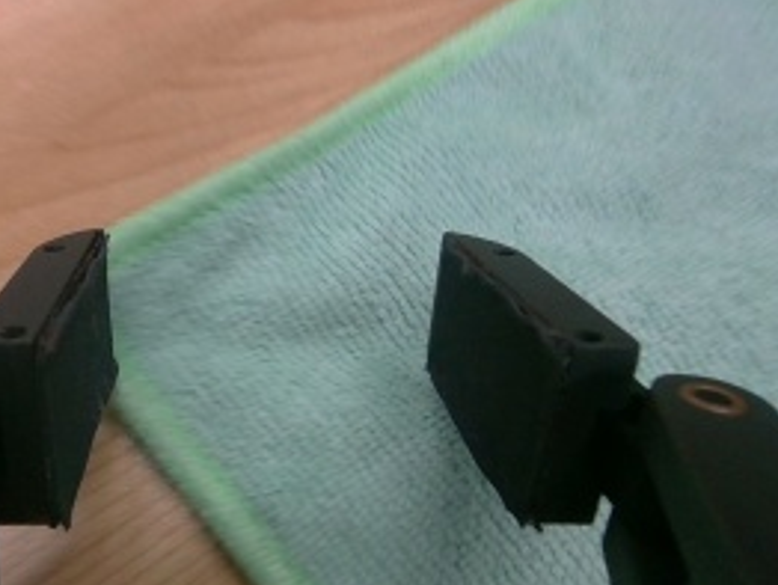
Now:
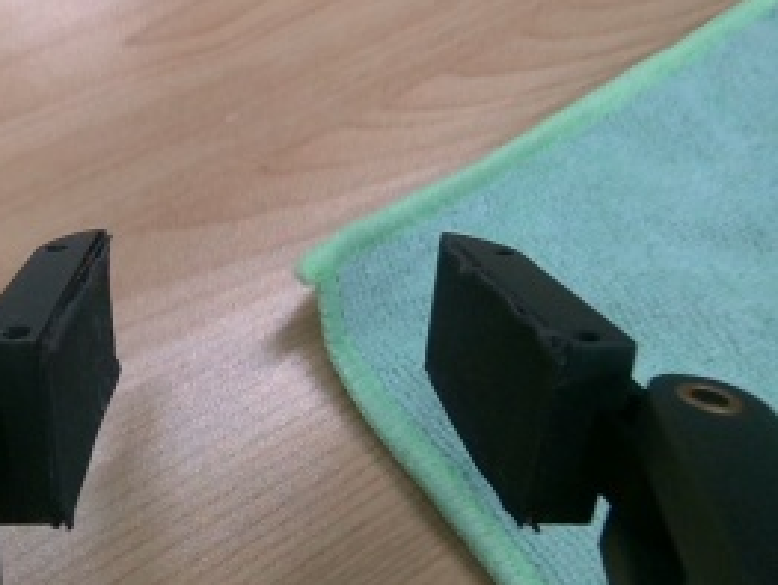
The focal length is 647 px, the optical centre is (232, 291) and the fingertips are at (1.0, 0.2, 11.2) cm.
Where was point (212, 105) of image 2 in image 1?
out of view
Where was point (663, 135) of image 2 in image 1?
[537, 84]
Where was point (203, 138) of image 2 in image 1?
out of view
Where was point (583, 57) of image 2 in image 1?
out of view
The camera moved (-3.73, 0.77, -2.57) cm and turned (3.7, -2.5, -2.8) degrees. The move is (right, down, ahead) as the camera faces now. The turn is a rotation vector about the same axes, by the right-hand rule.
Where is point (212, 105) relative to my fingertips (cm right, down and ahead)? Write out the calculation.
Same point in image 1: out of view, so can't triangulate
Estimated depth ~ 17.0 cm
Right of the camera = (x - centre x) * depth / focal length = (212 - 232) * 17.0 / 647 = -0.5 cm
Down from the camera = (y - centre y) * depth / focal length = (105 - 291) * 17.0 / 647 = -4.9 cm
Offset = (right, down, depth) - fingertips = (-0.5, -4.9, 17.0) - (1.0, 0.2, 11.2) = (-1.5, -5.1, 5.8) cm
Would closing now pinch that exact spot? no
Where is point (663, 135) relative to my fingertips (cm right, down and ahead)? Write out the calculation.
Same point in image 1: (537, 84)
Lens distortion: small
Without the rotation = (537, 84) rotated by (-3.7, 2.5, 2.8) degrees = (575, 141)
Shift in x = 575 - 663 = -88 px
Pixels from centre = 575 - 232 = 343 px
Depth = (focal length * move right - pixels from centre * move ahead) / shift = (647 * (-3.73) - 343 * (-2.57)) / (-88) = (-2413.31 - (-881.51)) / (-88) = -1531.8 / (-88) = 17.4 cm
Right of the camera ~ 11.7 cm
Down from the camera ~ -4.3 cm
Offset = (right, down, depth) - fingertips = (11.7, -4.3, 17.4) - (1.0, 0.2, 11.2) = (10.7, -4.5, 6.2) cm
Would closing now pinch that exact spot? no
